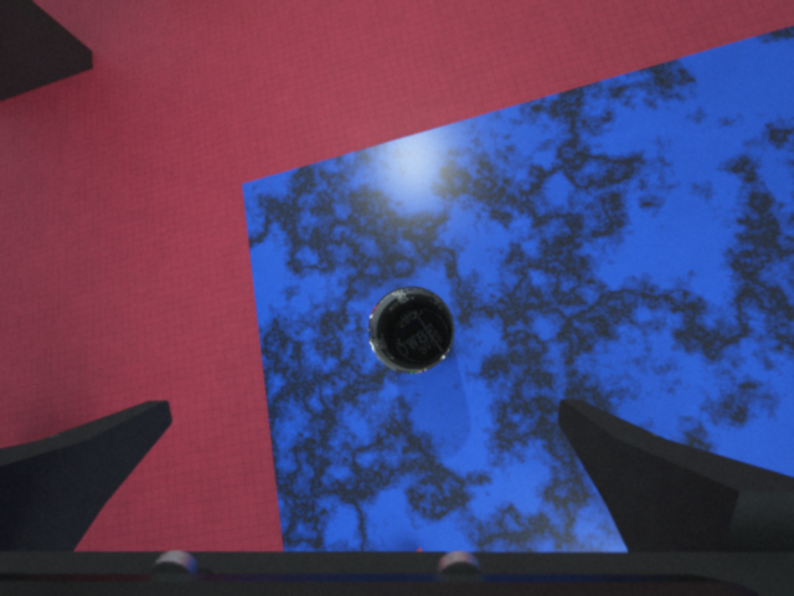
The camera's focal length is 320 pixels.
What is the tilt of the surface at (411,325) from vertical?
90 degrees

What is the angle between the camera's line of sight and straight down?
13 degrees

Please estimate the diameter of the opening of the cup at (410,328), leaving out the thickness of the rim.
0.07 meters

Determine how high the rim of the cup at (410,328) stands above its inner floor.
0.11 meters

